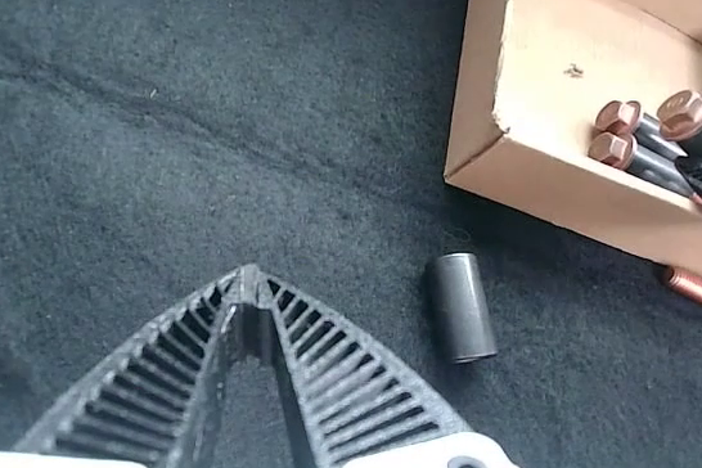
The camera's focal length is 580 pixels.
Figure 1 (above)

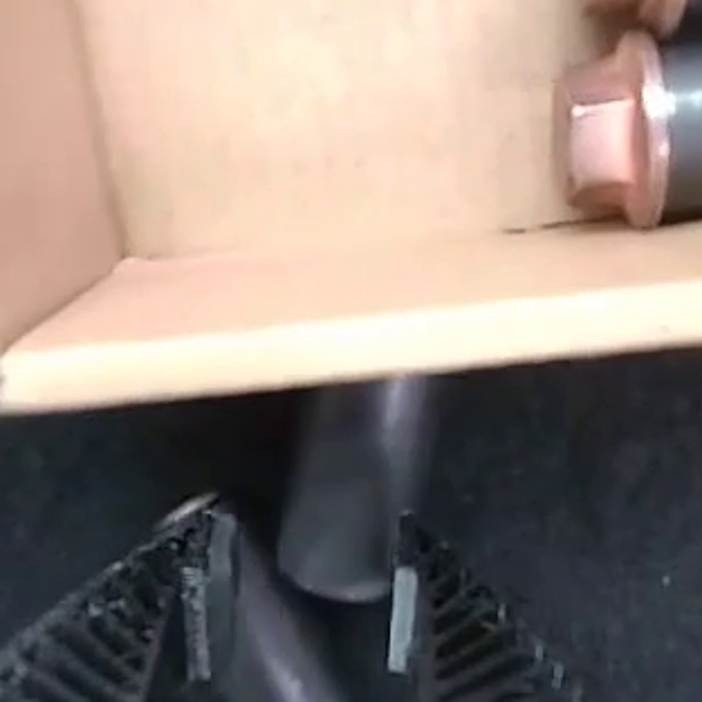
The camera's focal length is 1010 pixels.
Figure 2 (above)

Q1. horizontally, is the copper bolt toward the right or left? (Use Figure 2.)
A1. right

